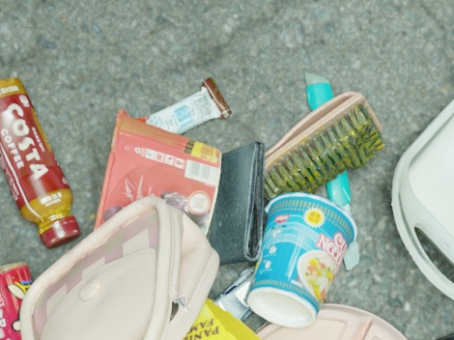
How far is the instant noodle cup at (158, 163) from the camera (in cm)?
88.7
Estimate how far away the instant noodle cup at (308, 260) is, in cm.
88.7
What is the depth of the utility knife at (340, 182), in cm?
95.1
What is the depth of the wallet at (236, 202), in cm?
90.7
